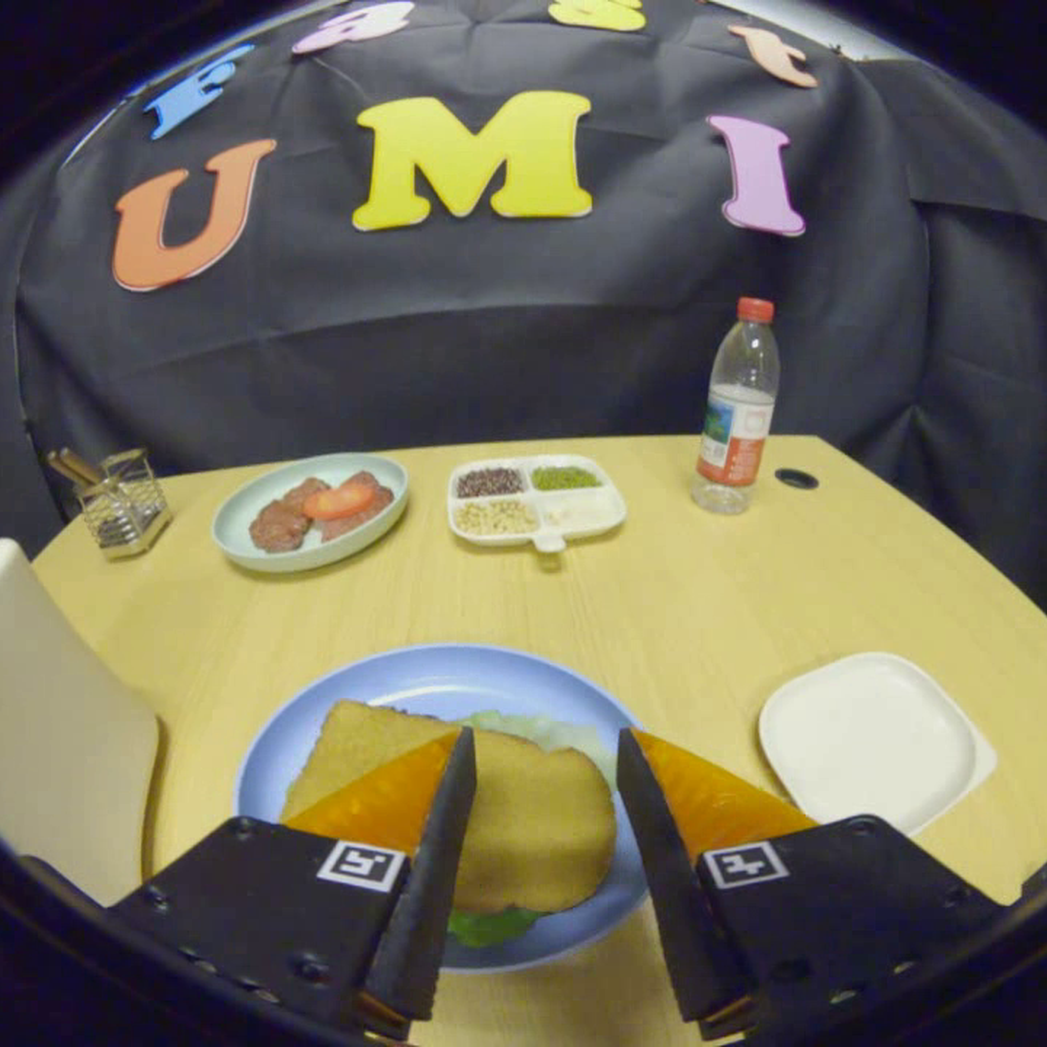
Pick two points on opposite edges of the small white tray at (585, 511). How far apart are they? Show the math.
Actual span ~ 16.8 cm
Edges: (446, 509), (623, 499)
Span in pixels = sqrt((623 - 446)**2 + (509 - 499)**2) = 177 px
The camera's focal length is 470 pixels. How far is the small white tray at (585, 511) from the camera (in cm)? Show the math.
Depth = focal length * actual span / span in pixels = 470 * 16.8 / 177 = 44.6 cm
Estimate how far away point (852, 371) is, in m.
0.730
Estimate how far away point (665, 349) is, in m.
0.696
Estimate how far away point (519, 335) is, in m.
0.643
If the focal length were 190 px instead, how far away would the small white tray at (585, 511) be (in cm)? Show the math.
Depth = focal length * actual span / span in pixels = 190 * 16.8 / 177 = 18.0 cm
